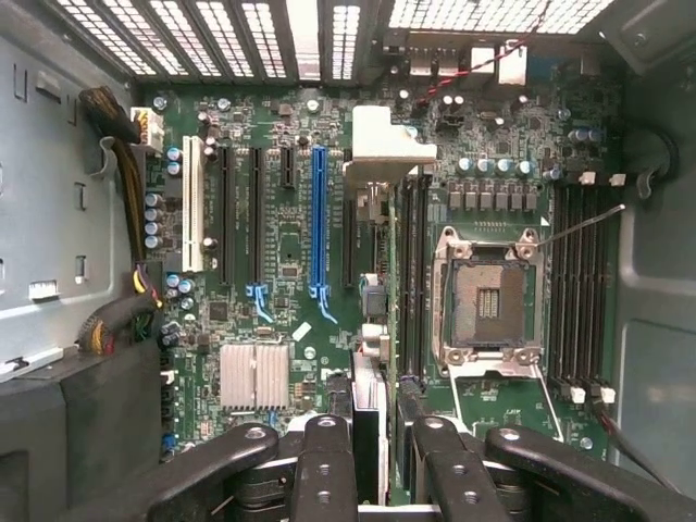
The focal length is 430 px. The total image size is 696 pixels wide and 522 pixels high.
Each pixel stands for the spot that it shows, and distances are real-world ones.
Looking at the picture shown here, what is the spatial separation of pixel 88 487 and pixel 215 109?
0.735 ft

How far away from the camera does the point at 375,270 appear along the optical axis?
0.931ft

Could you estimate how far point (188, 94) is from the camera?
28.0cm

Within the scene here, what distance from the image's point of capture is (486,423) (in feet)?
0.971

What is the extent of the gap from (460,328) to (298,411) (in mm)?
123

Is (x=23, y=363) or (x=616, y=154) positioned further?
(x=616, y=154)

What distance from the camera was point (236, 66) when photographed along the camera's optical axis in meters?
0.254

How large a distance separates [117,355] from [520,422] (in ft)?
0.849

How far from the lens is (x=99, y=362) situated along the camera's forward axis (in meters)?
0.199

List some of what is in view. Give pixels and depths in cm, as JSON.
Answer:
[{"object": "green motherboard", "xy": [283, 261], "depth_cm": 28.6}, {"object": "open CPU socket", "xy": [486, 299], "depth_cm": 29.0}]

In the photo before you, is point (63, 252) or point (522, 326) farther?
point (522, 326)

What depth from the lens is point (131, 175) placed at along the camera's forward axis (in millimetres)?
262

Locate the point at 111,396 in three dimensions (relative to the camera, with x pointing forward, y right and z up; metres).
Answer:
(0.206, -0.114, -0.063)

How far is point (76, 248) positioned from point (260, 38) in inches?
5.69

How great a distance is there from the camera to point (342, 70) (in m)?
0.258

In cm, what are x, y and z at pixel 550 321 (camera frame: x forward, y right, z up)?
(29.3, 14.0, -3.8)

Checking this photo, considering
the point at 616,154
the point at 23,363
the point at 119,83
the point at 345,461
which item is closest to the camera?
the point at 345,461

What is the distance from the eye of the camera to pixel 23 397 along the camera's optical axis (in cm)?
16.1
